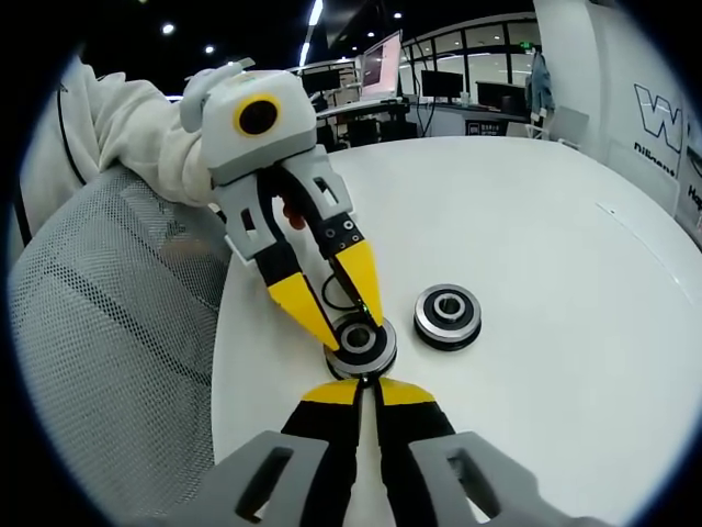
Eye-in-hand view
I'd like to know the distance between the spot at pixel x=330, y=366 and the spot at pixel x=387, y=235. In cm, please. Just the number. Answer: 14.1
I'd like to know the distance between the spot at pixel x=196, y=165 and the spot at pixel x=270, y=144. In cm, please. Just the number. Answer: 9.5
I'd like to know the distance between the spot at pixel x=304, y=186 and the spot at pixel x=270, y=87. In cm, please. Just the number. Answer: 6.7
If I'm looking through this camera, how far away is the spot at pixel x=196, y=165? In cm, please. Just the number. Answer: 15.0
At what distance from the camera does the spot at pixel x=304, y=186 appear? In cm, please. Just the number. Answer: 13.6
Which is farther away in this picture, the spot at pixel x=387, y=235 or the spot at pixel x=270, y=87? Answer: spot at pixel x=387, y=235
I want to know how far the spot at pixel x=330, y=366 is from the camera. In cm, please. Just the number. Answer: 12.5
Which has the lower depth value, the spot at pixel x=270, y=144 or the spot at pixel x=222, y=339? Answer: spot at pixel x=270, y=144
